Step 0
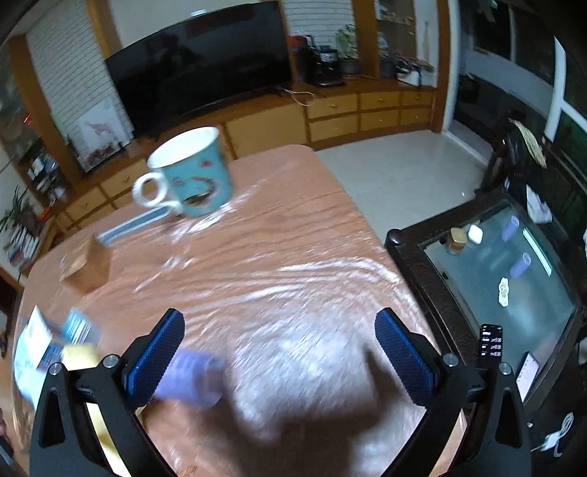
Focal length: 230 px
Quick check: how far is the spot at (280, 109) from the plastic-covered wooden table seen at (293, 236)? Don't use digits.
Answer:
One hundred forty-eight centimetres
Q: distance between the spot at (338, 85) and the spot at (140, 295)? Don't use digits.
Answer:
One hundred eighty-five centimetres
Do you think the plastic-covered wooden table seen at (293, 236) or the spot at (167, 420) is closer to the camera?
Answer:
The spot at (167, 420)
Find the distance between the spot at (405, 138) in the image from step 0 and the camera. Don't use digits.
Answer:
One hundred seventy-nine centimetres
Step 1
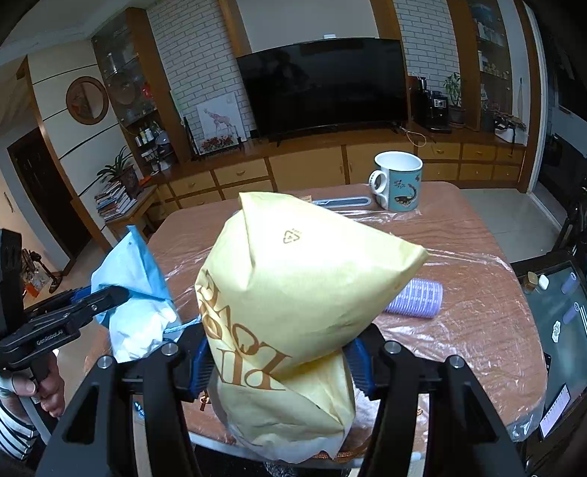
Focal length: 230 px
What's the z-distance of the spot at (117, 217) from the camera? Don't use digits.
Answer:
One hundred forty-five centimetres
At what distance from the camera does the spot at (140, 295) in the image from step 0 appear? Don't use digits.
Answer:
Twenty centimetres
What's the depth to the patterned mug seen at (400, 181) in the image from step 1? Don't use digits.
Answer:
Thirty-three centimetres
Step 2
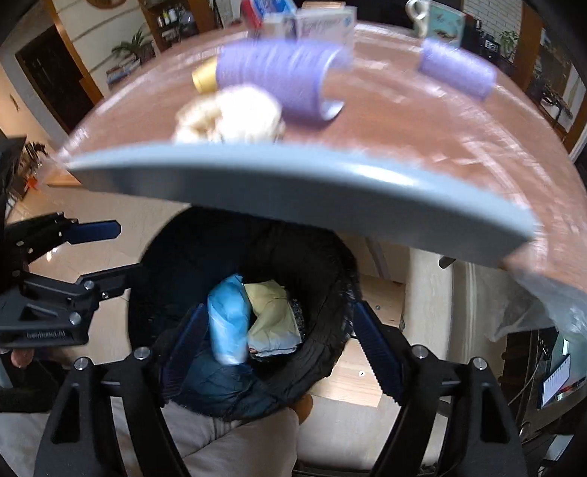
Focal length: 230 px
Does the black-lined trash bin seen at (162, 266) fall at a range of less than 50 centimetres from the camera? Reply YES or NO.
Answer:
YES
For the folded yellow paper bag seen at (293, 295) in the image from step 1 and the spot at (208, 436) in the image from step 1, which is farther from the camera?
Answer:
The spot at (208, 436) in the image from step 1
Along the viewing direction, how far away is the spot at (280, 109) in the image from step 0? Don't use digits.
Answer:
One hundred forty-one centimetres
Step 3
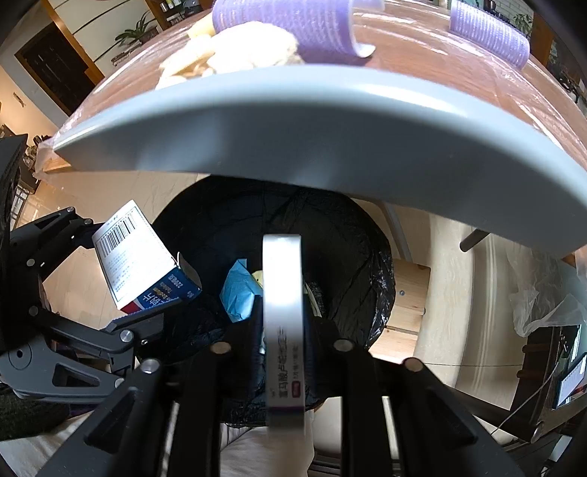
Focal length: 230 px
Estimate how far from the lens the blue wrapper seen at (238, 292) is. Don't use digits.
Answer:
Twenty-seven centimetres
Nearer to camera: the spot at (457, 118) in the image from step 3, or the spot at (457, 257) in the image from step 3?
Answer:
The spot at (457, 118) in the image from step 3
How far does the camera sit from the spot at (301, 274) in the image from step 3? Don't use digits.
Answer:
Nine centimetres
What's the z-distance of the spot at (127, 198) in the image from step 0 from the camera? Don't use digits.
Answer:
One hundred forty centimetres
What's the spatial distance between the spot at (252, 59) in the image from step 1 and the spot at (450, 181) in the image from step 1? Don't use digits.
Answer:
One hundred eighty-six centimetres
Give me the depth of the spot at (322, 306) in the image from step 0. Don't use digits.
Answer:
Seventeen centimetres
